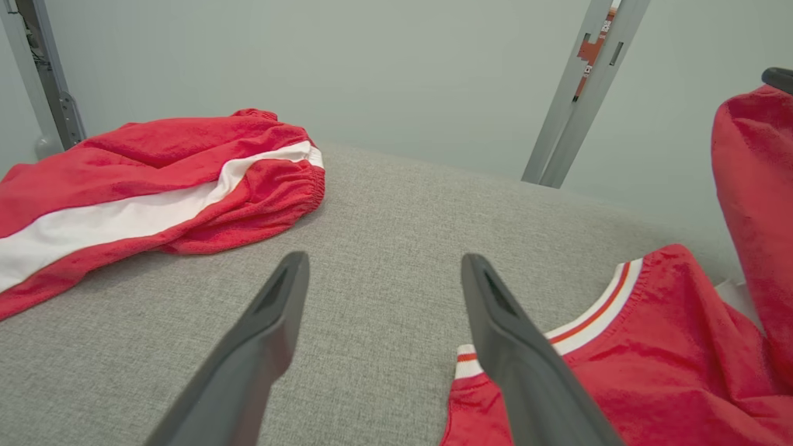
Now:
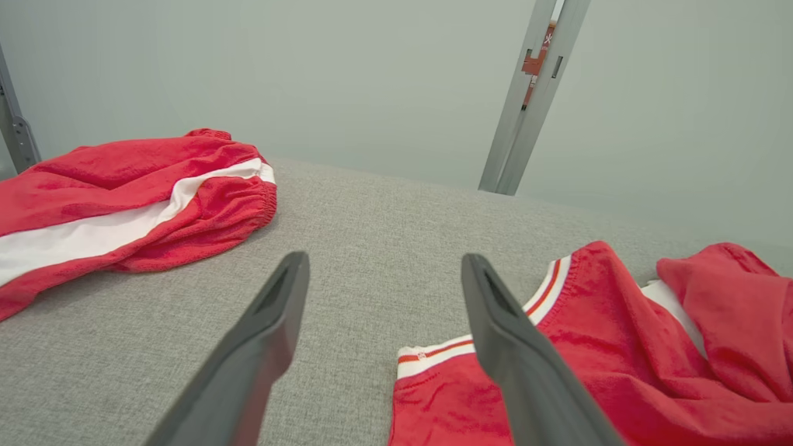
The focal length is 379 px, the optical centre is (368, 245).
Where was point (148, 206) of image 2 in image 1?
[197, 186]
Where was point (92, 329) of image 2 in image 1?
[140, 312]
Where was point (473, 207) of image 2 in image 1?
[526, 201]
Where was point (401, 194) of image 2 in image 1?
[450, 184]
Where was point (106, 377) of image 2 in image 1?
[154, 362]
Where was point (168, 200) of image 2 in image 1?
[216, 181]
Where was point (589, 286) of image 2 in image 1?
[662, 293]
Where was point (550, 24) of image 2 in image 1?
[610, 11]
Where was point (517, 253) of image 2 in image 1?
[576, 253]
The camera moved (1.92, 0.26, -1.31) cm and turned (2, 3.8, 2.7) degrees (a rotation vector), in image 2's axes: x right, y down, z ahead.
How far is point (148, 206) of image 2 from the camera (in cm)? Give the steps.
Same point in image 1: (197, 186)
Lens distortion: small
With the camera's turn undone = (197, 186) rotated by (-2, -3.8, -2.7) degrees = (164, 207)
Disparity in x = 164 - 148 = 16 px
Pixels from centre = 164 - 368 = -204 px
Depth = (focal length * move right - pixels from centre * move ahead) / disparity = (379 * 1.92 - (-204) * (-1.31)) / 16 = (727.68 - 267.24) / 16 = 460.44 / 16 = 28.8 cm
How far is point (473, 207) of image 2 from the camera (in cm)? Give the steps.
Same point in image 1: (526, 201)
Lens distortion: small
With the camera's turn undone = (526, 201) rotated by (-2, -3.8, -2.7) degrees = (495, 209)
Disparity in x = 495 - 473 = 22 px
Pixels from centre = 495 - 368 = 127 px
Depth = (focal length * move right - pixels from centre * move ahead) / disparity = (379 * 1.92 - 127 * (-1.31)) / 22 = (727.68 - (-166.37)) / 22 = 894.05 / 22 = 40.6 cm
